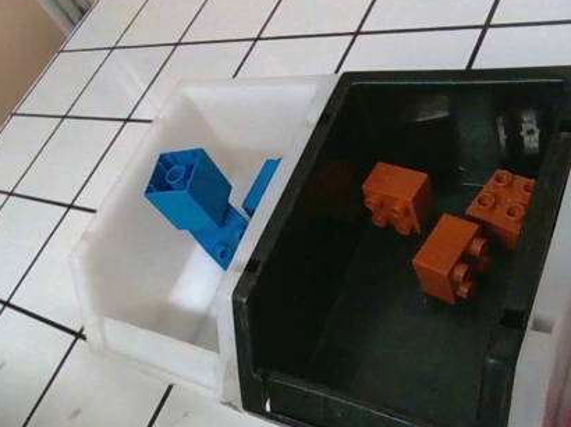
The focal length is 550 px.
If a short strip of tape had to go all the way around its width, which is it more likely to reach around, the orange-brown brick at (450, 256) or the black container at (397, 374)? The orange-brown brick.
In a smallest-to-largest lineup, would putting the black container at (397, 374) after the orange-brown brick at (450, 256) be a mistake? No.
